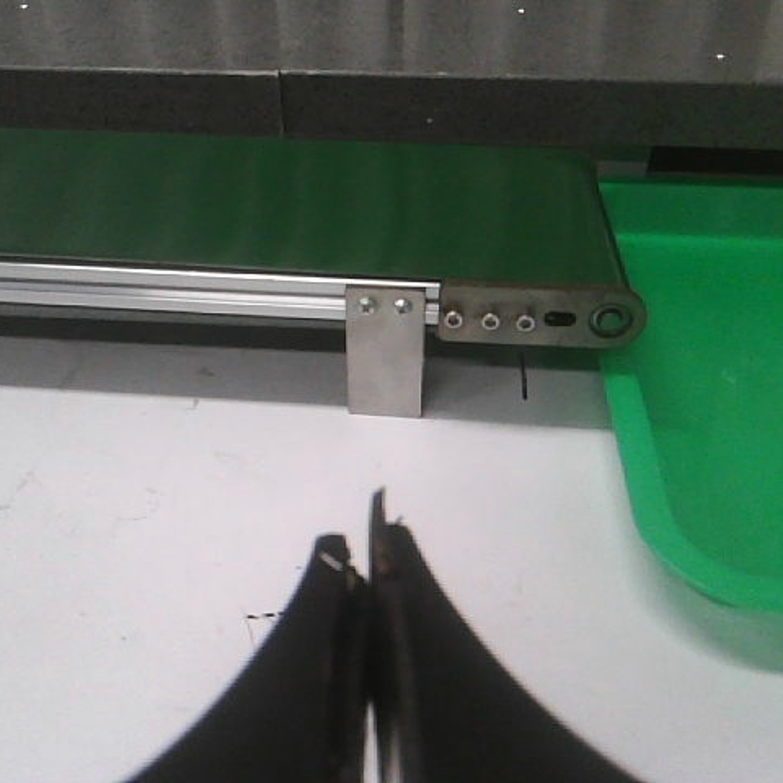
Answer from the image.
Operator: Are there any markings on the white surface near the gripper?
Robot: Yes, there are a few short black lines and some faint scuffs on it.
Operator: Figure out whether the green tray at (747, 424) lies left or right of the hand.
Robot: Aligning the TCP with the green tray at (747, 424) requires a shift to the right.
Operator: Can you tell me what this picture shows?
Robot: A dark two-fingered gripper points over a white surface toward a small conveyor belt with a metal frame, with a green tray at the belt's right end.
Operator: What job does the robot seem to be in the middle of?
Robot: No clear task; the gripper looks empty
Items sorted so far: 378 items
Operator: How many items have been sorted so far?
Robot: 378 items
